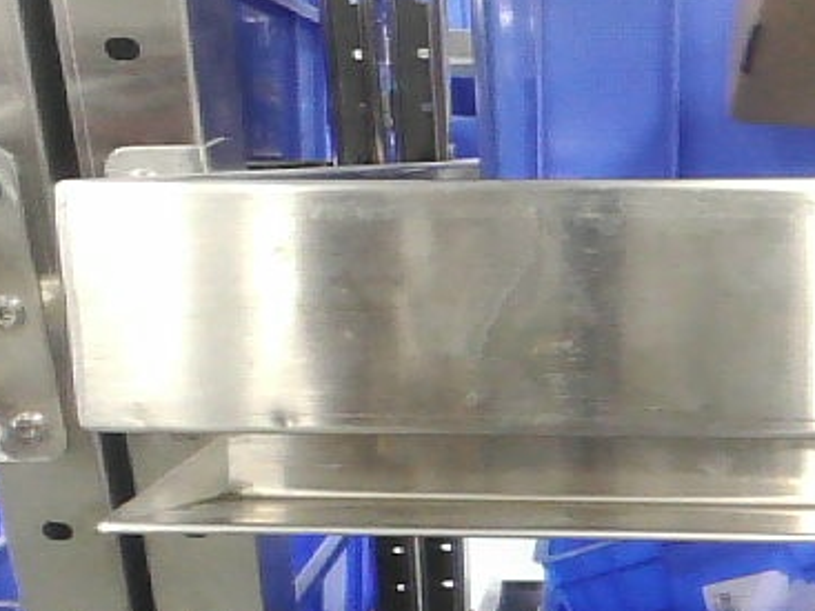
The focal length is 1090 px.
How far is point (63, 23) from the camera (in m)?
0.401
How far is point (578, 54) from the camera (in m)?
0.535
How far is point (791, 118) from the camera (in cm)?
45.9
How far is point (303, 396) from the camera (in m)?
0.304
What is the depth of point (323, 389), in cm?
30.3
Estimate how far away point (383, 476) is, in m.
0.343
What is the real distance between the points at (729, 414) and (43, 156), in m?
0.283
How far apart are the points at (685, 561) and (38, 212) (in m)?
0.618
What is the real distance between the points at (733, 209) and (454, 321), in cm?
8.0
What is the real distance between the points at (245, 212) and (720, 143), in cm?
31.0
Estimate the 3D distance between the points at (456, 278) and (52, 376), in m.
0.230
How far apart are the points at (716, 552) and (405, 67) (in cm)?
55.2
